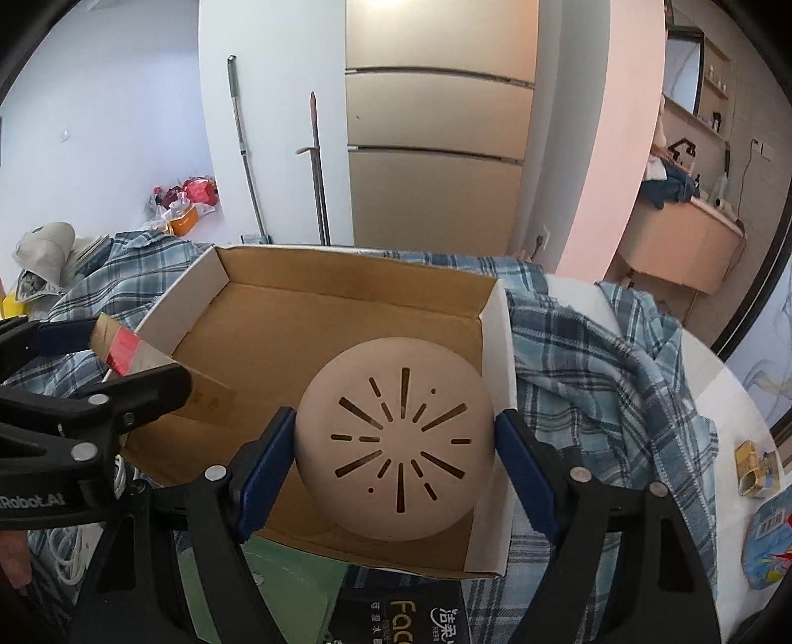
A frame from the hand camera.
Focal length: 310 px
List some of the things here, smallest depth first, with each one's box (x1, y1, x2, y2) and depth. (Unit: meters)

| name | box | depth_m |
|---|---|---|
| open cardboard box | [124, 246, 516, 579] | 0.220 |
| beige refrigerator | [346, 0, 538, 255] | 0.628 |
| orange plastic container | [170, 204, 198, 237] | 1.910 |

